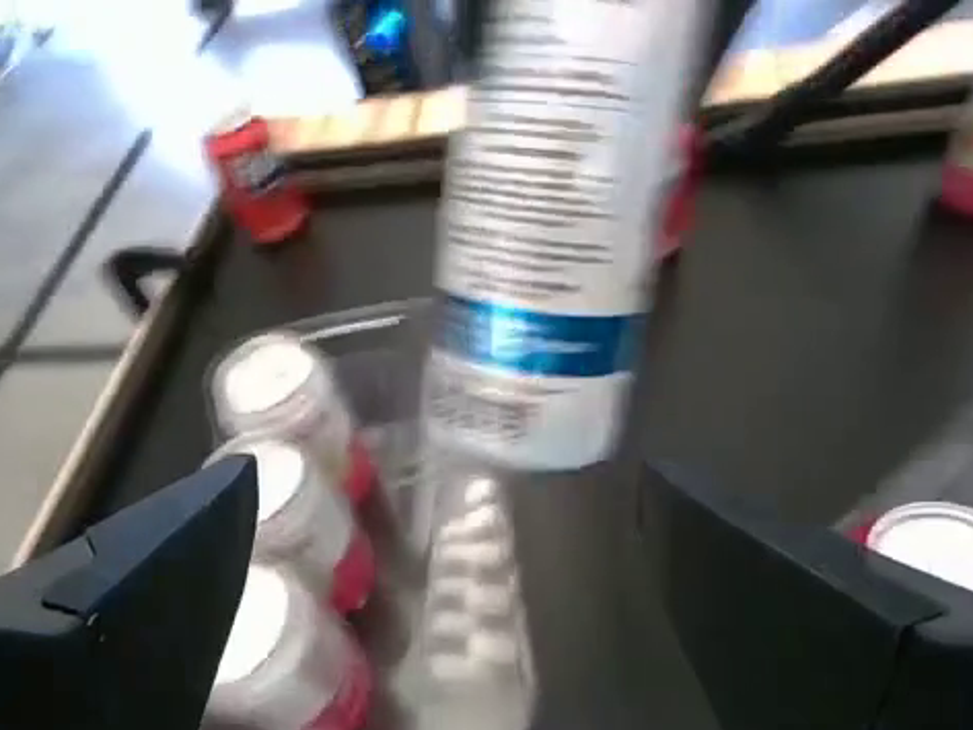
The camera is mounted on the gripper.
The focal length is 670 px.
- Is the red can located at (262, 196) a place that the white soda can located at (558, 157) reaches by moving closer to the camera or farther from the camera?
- farther
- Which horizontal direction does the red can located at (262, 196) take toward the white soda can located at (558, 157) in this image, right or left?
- right
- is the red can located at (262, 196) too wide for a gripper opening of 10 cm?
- no
